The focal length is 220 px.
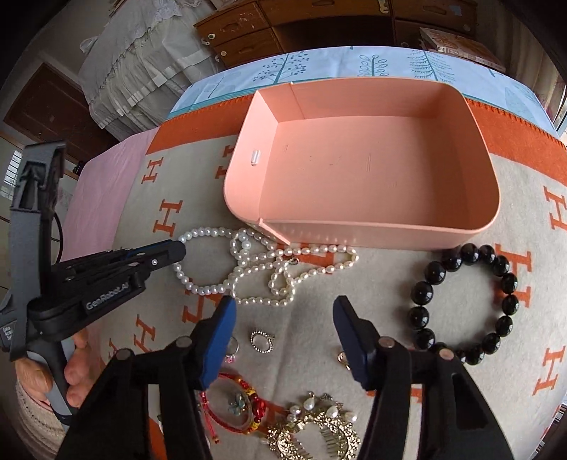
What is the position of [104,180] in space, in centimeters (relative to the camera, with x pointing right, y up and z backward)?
(-82.5, 29.1, -70.4)

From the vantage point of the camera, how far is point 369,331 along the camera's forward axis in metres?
0.083

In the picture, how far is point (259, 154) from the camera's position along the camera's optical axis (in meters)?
0.166

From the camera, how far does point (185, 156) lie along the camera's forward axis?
24.9 centimetres

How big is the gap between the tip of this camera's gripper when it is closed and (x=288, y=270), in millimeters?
34

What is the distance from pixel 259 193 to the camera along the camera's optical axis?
178 mm

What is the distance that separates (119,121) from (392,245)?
215.9cm

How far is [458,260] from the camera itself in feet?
0.345

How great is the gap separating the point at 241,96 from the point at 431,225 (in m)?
0.273

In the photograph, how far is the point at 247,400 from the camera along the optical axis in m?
0.134

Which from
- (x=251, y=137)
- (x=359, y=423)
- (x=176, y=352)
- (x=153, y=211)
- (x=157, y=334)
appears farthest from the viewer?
(x=153, y=211)

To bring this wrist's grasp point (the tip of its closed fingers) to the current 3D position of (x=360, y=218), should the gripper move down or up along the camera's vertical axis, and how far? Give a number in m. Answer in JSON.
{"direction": "up", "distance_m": 0.054}

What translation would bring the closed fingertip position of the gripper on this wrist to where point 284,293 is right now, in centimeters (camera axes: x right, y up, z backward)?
(-0.1, 0.1, -2.4)

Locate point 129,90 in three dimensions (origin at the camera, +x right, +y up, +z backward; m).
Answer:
(-1.005, 0.994, -0.858)

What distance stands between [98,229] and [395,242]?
91.7 cm

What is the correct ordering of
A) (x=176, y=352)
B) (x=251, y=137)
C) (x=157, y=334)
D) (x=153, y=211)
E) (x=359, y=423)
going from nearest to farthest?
(x=176, y=352), (x=359, y=423), (x=251, y=137), (x=157, y=334), (x=153, y=211)

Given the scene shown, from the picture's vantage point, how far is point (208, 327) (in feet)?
0.269

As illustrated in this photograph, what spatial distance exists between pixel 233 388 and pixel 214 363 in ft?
0.360

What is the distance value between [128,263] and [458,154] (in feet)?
0.812

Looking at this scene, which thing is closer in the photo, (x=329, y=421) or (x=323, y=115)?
(x=329, y=421)

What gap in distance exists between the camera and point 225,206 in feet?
0.647

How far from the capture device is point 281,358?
14.3cm

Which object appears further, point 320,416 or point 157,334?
point 157,334

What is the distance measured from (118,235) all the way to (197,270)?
0.686 ft

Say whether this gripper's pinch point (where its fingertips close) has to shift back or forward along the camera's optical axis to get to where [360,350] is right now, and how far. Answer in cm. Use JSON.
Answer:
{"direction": "back", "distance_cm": 5.7}

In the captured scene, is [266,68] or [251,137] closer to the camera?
[251,137]

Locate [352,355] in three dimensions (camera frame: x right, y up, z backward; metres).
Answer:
(0.028, -0.047, -0.080)
